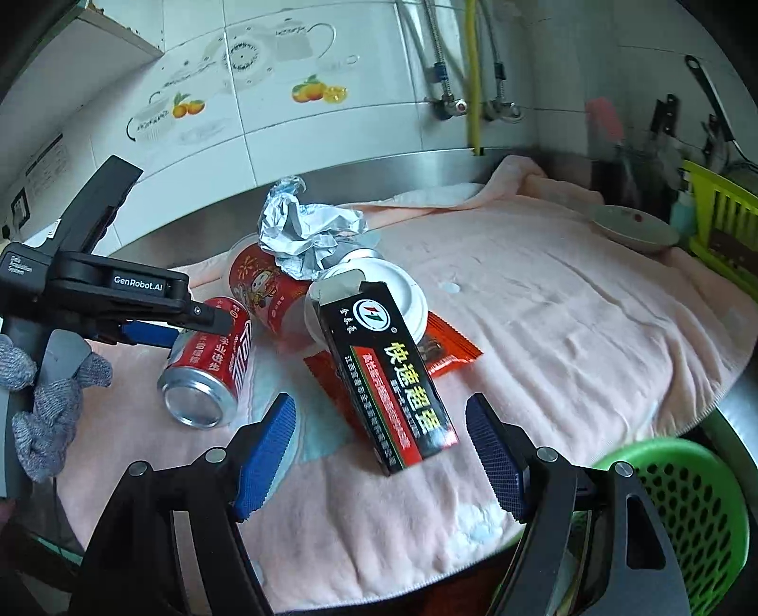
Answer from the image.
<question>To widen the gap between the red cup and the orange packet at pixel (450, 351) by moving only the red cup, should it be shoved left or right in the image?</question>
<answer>left</answer>
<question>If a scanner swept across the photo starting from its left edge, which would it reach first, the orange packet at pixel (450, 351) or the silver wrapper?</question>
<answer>the silver wrapper</answer>
